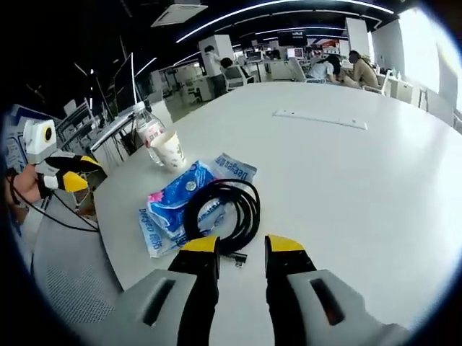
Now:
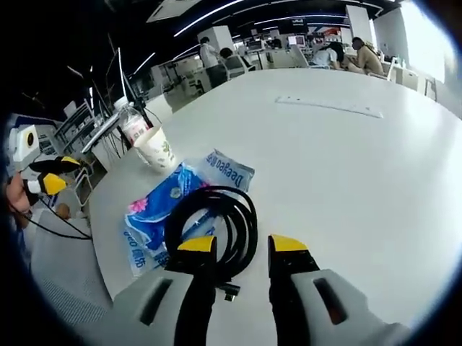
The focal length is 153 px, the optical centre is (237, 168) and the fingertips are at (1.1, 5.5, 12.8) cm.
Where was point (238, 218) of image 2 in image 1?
[245, 204]
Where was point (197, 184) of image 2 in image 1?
[209, 179]
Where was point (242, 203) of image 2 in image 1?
[248, 193]
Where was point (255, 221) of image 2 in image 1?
[259, 209]
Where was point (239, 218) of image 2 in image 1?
[245, 204]
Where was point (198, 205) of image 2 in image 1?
[212, 194]
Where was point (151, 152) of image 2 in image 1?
[166, 152]
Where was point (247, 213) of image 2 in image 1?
[252, 201]
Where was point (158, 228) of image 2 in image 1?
[176, 214]
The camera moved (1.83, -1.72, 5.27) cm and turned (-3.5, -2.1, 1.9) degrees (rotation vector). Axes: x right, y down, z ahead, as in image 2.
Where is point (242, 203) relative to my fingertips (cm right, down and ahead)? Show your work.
Same point in image 1: (248, 193)
Lens distortion: small
Without the rotation = (248, 193) rotated by (3.5, 2.1, -1.9) degrees = (254, 183)
Shift in y = 183 - 203 = -20 px
Pixels from centre = 183 - 168 = 15 px
Depth = (focal length * move down - pixels from centre * move ahead) / shift = (153 * (-1.72) - 15 * 5.27) / (-20) = (-263.16 - 79.05) / (-20) = -342.21 / (-20) = 17.1 cm
Right of the camera = (x - centre x) * depth / focal length = (242 - 237) * 17.1 / 153 = 0.6 cm
Down from the camera = (y - centre y) * depth / focal length = (203 - 168) * 17.1 / 153 = 3.9 cm
From the fingertips = (right, down, depth) - fingertips = (0.6, 3.9, 17.1) - (1.1, 5.5, 12.8) = (-0.5, -1.6, 4.3) cm
Between the fingers? no
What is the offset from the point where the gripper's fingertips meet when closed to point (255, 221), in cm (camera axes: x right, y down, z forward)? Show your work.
Same point in image 1: (259, 209)
Lens distortion: too large to triangulate
Estimated depth ~ 14.4 cm
Right of the camera ~ 1.8 cm
Down from the camera ~ 5.3 cm
From the fingertips = (right, down, depth) - fingertips = (1.8, 5.3, 14.4) - (1.1, 5.5, 12.8) = (0.7, -0.2, 1.6) cm
Between the fingers? no
